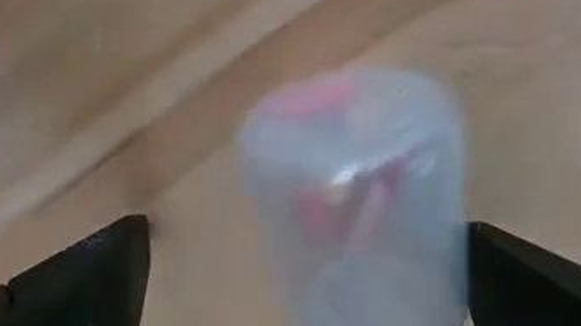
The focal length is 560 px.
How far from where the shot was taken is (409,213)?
0.106 m

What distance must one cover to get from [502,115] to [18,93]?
0.089 meters

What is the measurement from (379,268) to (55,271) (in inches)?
2.36

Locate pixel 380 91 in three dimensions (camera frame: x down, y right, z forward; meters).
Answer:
(-0.013, 0.016, 0.099)

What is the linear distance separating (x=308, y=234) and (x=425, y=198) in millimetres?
23

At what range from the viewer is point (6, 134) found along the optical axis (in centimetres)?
9.9

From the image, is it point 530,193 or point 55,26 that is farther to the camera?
point 530,193

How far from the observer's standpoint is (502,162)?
0.371 feet

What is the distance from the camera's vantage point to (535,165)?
11.5 centimetres

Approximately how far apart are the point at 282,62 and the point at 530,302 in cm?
5.5

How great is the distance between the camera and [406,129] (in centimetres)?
10.1

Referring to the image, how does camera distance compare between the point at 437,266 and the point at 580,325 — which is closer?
the point at 580,325

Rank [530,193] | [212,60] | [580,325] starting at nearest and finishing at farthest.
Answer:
1. [580,325]
2. [212,60]
3. [530,193]

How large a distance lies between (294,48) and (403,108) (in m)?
0.022

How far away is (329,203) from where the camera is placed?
0.103m

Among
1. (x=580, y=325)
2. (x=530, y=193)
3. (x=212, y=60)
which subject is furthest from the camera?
(x=530, y=193)

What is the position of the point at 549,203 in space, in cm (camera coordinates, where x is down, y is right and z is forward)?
(0.8, 5.4, 12.0)

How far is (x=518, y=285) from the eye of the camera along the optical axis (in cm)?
8.7

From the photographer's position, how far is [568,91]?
0.106m

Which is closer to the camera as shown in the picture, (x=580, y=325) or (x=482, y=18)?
(x=580, y=325)

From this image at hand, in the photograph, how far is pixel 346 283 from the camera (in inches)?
4.41

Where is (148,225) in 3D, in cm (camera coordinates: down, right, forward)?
(1.3, -2.9, 11.2)

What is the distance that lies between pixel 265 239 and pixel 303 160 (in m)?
0.024
